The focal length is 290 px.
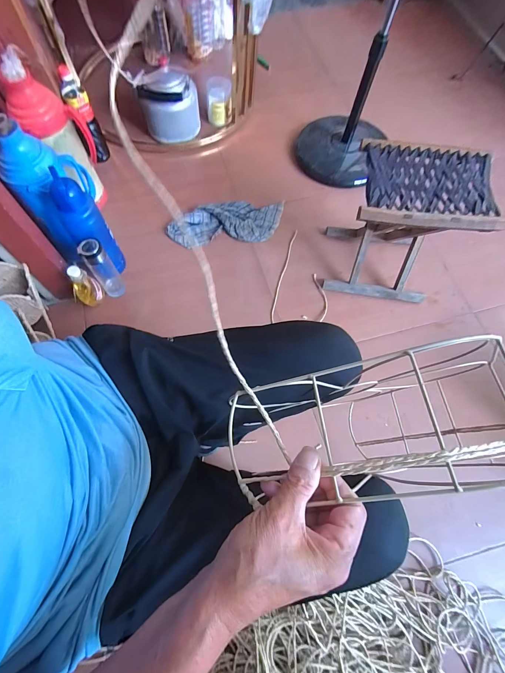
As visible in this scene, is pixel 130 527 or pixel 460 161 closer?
pixel 130 527

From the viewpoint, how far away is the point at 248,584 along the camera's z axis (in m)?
0.18

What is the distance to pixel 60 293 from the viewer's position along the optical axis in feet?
2.92

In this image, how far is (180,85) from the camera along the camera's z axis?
1.06 m

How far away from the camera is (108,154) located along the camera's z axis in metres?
1.16

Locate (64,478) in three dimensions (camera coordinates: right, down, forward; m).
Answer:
(-0.177, 0.136, 0.243)

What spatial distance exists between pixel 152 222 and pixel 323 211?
1.999 ft

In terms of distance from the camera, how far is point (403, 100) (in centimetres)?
154.5

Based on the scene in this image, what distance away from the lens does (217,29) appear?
144.8 centimetres

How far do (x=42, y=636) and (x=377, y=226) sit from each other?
103.0cm

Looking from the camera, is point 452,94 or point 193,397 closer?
point 193,397

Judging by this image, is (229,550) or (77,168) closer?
(229,550)

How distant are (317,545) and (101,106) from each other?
147.0cm

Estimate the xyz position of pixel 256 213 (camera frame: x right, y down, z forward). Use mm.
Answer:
(6, -416, 1079)

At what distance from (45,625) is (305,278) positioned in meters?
0.96

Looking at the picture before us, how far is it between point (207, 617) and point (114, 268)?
2.963ft

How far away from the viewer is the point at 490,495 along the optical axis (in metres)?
0.72

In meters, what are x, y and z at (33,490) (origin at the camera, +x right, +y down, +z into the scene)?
(-0.185, 0.132, 0.215)

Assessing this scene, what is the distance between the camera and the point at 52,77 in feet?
3.10

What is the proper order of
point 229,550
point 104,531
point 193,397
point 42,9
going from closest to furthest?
1. point 229,550
2. point 104,531
3. point 193,397
4. point 42,9

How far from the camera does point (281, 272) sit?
993mm

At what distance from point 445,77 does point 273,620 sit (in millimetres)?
2133

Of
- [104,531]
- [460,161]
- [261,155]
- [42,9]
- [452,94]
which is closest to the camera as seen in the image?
[104,531]
